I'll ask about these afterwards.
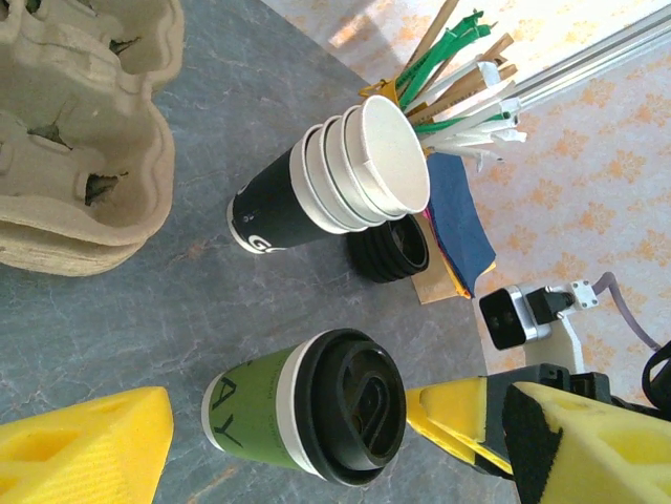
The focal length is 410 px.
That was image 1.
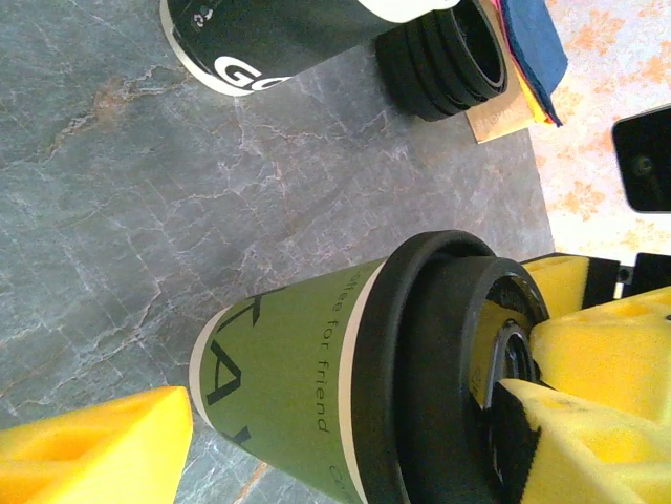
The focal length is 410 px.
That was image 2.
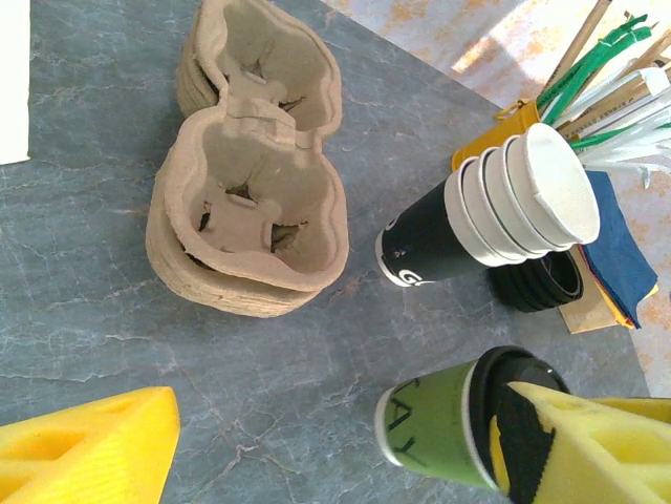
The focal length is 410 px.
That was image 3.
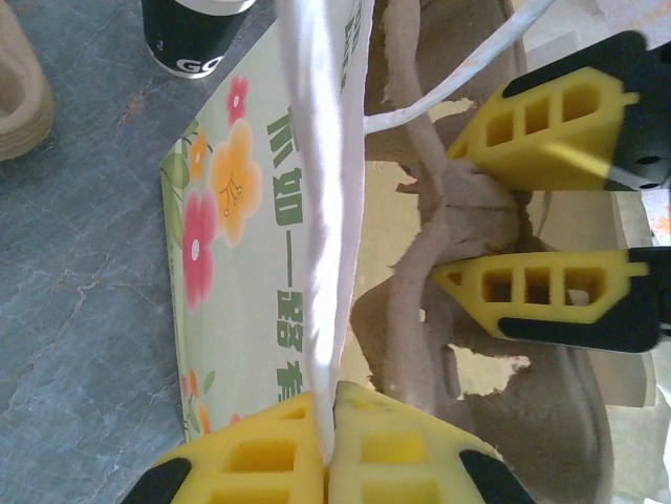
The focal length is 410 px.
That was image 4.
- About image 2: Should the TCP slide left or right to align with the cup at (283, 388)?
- left
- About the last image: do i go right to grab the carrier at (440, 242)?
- yep
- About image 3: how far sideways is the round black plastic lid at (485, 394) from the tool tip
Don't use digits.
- right: three inches
